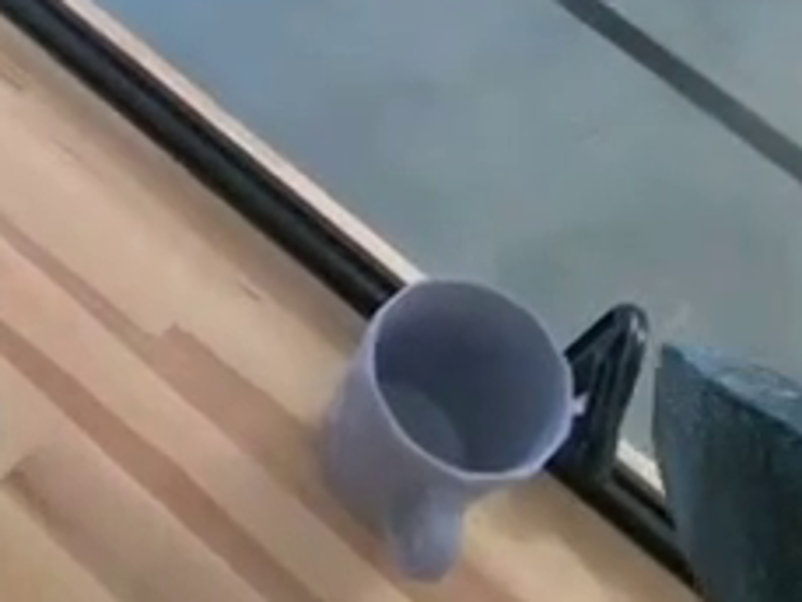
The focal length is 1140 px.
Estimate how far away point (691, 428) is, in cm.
9.9
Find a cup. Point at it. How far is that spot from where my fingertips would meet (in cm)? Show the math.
Where the fingertips would meet: at (344, 383), depth ~ 10.9 cm
Cup: at (450, 414), depth ~ 51.1 cm
Forward = object depth - fingertip depth = 51.1 - 10.9 = 40.2 cm
Right of the fingertips ~ 8.6 cm
Down from the fingertips ~ 8.3 cm
Straight-line distance = sqrt(forward**2 + right**2 + down**2) = sqrt(40.2**2 + 8.6**2 + 8.3**2) = 41.9 cm
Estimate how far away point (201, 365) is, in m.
0.542
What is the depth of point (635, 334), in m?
0.544
